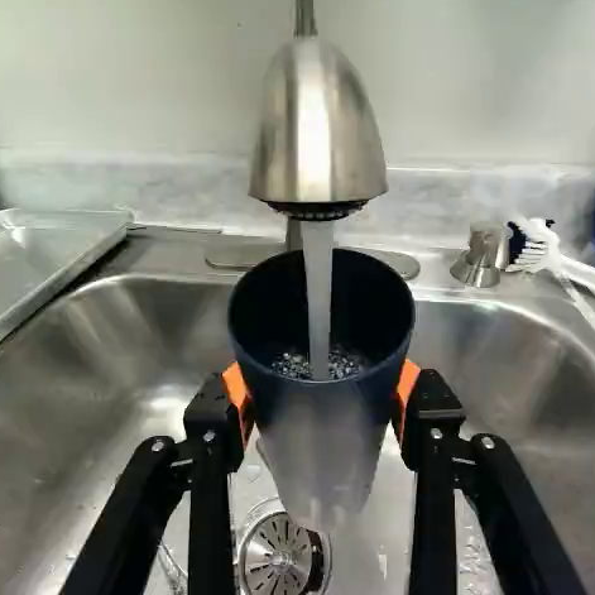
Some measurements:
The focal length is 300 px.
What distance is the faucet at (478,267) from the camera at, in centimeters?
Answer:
32.8 centimeters.
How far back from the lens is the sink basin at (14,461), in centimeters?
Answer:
27.9 centimeters.
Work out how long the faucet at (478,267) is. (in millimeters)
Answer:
69 millimeters.
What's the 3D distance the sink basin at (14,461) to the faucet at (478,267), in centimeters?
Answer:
50.3 centimeters.
